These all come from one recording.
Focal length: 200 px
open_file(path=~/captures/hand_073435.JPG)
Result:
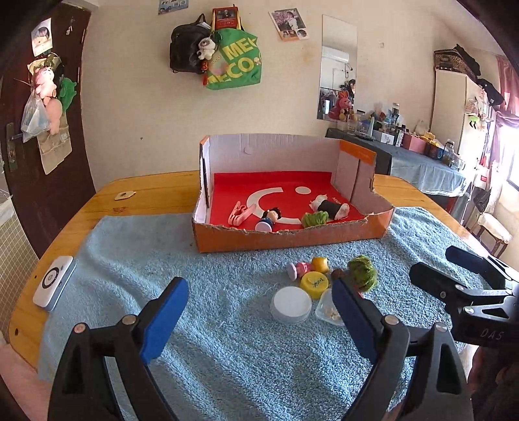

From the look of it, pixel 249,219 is 297 mm from the camera.
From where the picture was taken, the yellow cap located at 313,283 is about 190 mm away.
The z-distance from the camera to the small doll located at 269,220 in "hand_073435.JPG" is 262 mm.
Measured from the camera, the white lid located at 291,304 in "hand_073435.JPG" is 171 mm away.
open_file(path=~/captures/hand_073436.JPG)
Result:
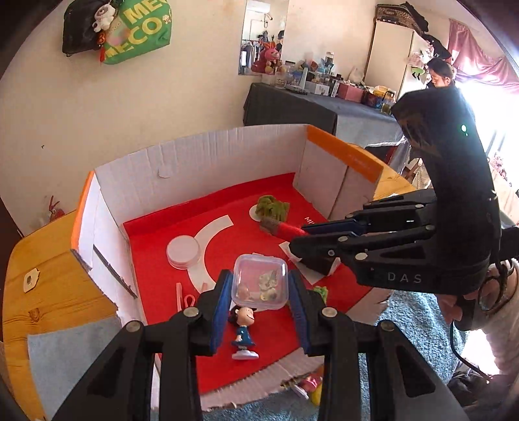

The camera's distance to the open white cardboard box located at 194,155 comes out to 206 mm.
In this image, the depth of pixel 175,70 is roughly 728 mm.
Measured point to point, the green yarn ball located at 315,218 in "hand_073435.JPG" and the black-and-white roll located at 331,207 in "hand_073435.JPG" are 59 mm apart.
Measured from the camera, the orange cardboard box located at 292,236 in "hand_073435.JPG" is 226 mm away.
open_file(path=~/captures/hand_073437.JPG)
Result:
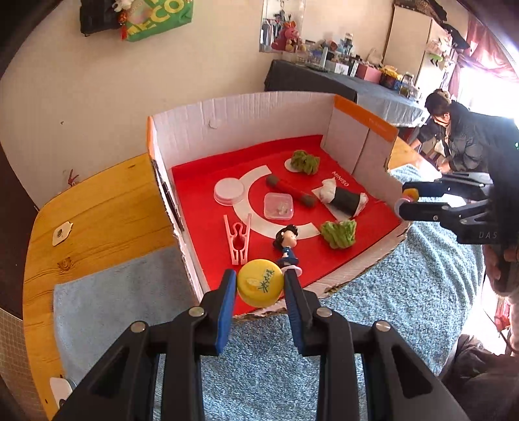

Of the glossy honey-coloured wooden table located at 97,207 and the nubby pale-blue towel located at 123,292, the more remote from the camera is the glossy honey-coloured wooden table.
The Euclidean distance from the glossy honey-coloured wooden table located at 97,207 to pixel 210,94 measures 1049 mm.
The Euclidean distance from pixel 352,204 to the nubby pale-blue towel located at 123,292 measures 284 mm.
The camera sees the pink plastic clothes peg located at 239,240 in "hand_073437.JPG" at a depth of 201 mm.
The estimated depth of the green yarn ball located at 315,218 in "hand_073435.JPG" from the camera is 257 mm.
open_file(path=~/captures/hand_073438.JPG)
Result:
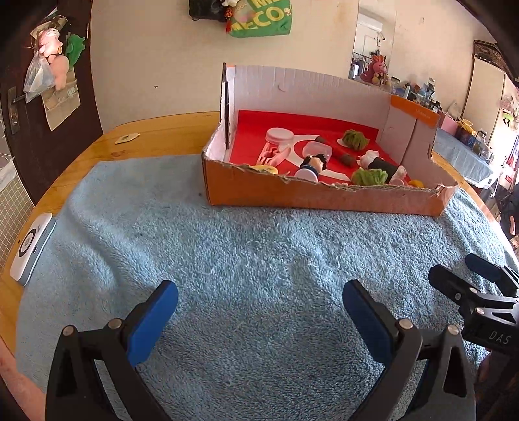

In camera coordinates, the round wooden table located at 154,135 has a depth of 297 mm.
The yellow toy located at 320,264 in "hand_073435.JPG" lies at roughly 209 mm from the camera.
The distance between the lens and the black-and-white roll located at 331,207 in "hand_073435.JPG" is 297 mm.
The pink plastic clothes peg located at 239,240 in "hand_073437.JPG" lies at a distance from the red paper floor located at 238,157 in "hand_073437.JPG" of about 136 mm.
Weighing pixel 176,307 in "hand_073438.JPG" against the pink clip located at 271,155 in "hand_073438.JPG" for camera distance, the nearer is pixel 176,307 in "hand_073438.JPG".
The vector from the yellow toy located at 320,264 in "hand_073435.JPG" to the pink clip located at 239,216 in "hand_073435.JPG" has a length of 131 mm.
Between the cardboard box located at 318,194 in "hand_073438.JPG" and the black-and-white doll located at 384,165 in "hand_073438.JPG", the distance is 131 mm.
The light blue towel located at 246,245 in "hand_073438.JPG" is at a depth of 142 mm.
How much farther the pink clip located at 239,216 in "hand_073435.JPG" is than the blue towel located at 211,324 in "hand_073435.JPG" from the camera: 118 mm.
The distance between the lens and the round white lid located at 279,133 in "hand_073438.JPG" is 255 mm.
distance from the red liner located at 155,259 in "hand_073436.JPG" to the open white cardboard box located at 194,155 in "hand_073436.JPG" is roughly 126 mm
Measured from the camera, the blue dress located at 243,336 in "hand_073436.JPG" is 141 mm away.
